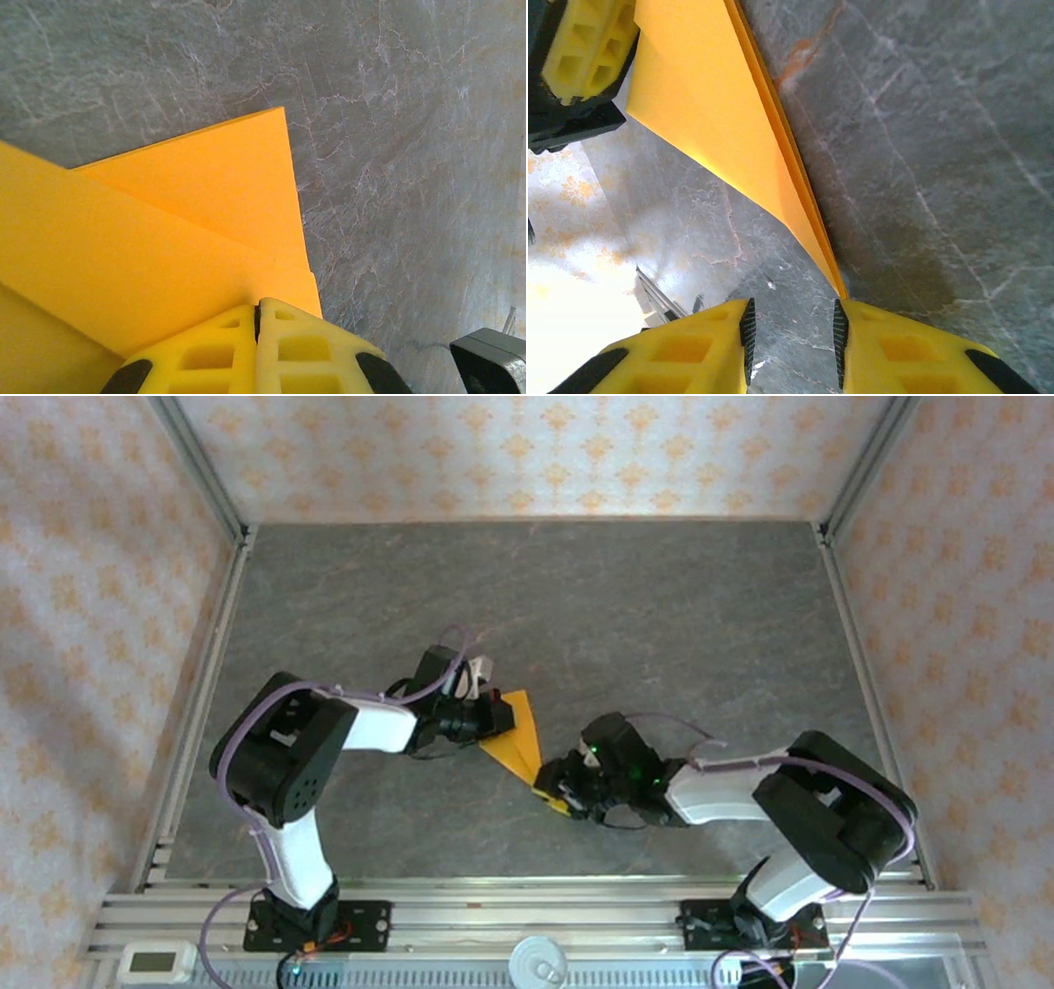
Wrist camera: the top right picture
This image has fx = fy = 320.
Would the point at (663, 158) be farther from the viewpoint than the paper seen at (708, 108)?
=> yes
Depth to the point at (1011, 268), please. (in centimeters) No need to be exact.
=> 6 centimeters
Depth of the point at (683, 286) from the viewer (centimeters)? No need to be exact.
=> 30 centimeters
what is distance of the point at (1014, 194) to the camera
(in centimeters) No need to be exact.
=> 5 centimeters
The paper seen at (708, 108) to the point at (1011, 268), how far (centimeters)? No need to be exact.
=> 9 centimeters
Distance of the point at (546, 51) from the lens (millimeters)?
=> 92 millimeters
